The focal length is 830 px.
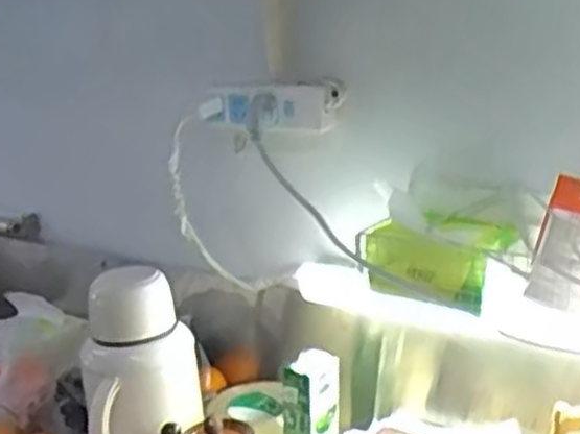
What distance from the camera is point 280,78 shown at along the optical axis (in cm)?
96.1

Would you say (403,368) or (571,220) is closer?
(571,220)

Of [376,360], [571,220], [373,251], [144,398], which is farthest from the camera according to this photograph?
[376,360]

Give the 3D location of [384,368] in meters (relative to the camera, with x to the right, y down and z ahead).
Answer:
(0.116, 0.187, 1.020)

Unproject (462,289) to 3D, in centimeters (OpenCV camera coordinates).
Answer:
(16.0, 6.7, 76.8)

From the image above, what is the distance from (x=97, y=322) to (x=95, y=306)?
19 mm

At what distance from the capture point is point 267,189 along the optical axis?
3.760ft

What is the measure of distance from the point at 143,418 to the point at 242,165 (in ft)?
1.150

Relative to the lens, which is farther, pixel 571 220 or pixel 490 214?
pixel 490 214

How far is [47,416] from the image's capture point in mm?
1084

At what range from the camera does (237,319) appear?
133.0cm

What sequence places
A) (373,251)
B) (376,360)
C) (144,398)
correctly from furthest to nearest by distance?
(376,360) > (144,398) > (373,251)

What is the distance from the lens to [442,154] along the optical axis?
88.4 cm

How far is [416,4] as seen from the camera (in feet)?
2.800

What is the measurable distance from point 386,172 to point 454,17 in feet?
0.586

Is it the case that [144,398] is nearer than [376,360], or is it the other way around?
[144,398]

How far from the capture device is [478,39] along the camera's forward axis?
841 millimetres

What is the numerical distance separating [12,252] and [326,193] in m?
0.894

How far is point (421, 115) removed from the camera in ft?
2.891

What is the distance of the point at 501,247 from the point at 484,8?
24.4 cm

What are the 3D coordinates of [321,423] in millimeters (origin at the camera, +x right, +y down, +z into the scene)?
(35, 229, 924)

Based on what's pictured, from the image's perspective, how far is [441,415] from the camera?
0.948 meters

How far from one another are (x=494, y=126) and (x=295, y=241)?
437 millimetres
